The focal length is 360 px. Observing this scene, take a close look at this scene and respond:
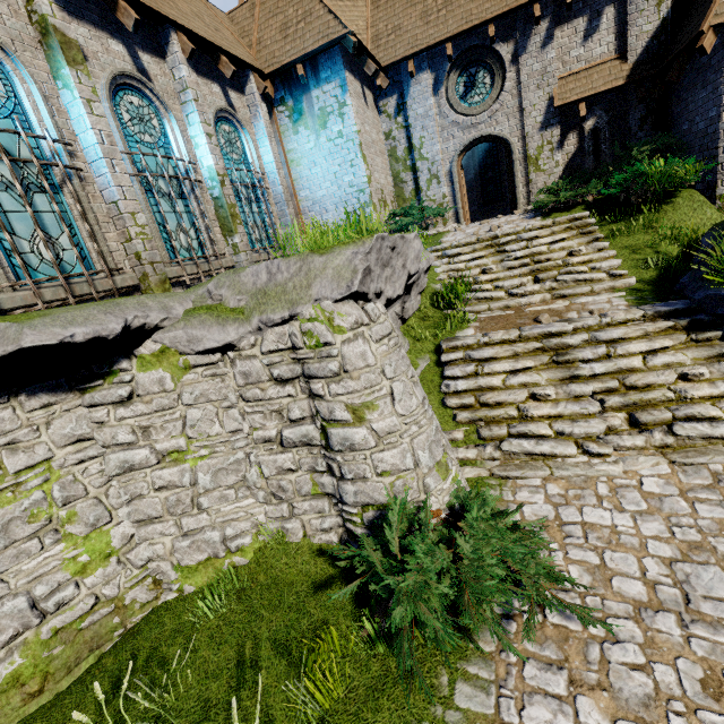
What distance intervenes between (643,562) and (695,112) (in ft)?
39.6

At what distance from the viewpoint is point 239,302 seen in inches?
210

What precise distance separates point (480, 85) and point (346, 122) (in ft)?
16.8

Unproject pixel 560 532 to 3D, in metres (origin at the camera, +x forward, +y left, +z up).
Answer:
(4.89, -2.68, -2.30)

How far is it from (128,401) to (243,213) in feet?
25.1

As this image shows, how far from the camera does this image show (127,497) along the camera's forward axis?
5094 millimetres

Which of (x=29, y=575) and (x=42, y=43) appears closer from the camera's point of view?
(x=29, y=575)

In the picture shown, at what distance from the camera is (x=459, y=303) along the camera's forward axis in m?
8.90

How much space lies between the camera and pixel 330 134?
11953mm

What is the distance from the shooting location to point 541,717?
125 inches

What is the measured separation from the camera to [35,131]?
6188 millimetres

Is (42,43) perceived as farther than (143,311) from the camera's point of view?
Yes

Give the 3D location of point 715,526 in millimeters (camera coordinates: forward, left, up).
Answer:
(4516, -4410, -2053)

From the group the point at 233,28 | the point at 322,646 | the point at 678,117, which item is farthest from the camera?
the point at 233,28

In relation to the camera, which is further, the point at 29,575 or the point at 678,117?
the point at 678,117

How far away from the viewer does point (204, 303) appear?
5.60m

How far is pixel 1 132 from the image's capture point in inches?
227

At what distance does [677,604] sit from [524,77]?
1453cm

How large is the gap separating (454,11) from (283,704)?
17636mm

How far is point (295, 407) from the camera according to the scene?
201 inches

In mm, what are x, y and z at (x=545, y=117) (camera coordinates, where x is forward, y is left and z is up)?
(12062, -6125, 8161)

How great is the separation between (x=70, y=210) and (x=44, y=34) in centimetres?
288

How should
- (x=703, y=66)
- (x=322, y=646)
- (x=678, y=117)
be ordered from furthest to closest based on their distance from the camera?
1. (x=678, y=117)
2. (x=703, y=66)
3. (x=322, y=646)
